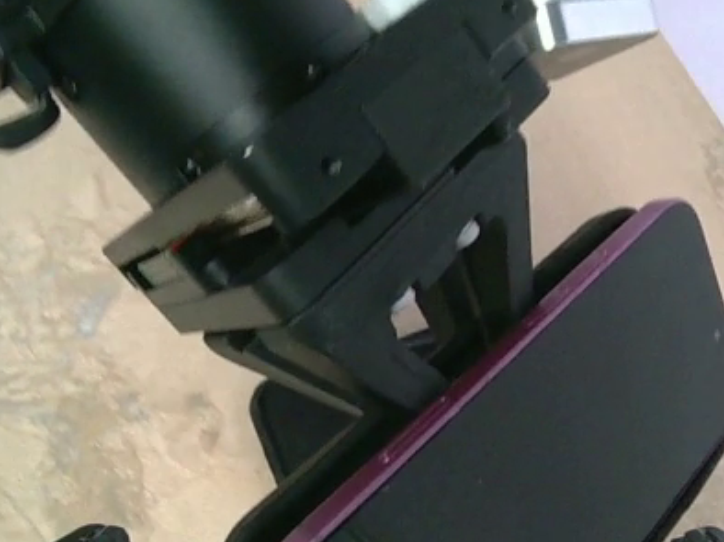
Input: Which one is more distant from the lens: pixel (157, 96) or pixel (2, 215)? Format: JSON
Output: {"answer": "pixel (2, 215)"}
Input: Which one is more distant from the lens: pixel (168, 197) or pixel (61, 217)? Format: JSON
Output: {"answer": "pixel (61, 217)"}
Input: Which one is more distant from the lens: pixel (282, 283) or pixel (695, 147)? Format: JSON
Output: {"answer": "pixel (695, 147)"}
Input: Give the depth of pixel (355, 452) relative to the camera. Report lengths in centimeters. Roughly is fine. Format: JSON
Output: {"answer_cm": 15}
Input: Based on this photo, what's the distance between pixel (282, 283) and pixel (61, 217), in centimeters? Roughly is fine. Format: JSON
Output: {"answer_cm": 29}
